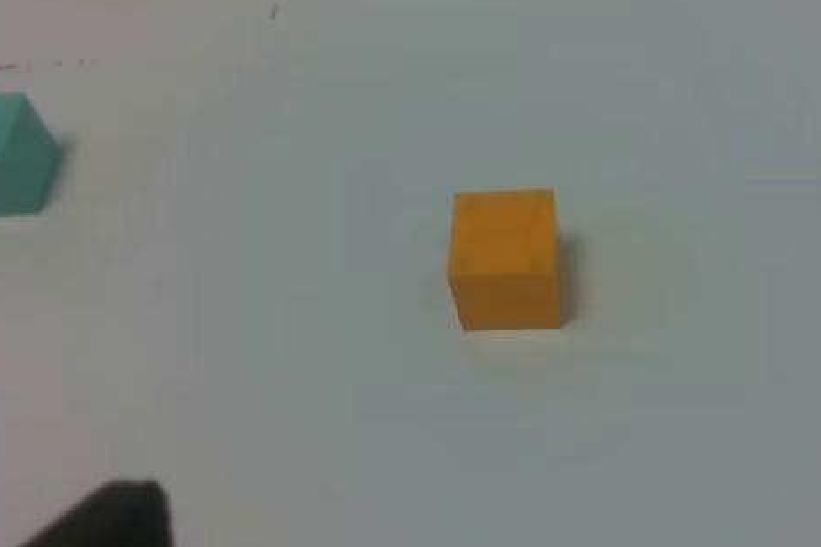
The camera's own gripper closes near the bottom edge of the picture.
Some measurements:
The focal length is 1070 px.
How far does the hand need to go straight ahead to be even with the orange cube at 503,260? Roughly is fine. Answer: 0.27 m
Sideways adjustment for the teal cube at 0,157? Roughly is fine. Answer: Left by 0.22 m
From the tips of the fingers, how far forward along the approach axis is the teal cube at 0,157? Roughly is fine. Answer: 0.35 m
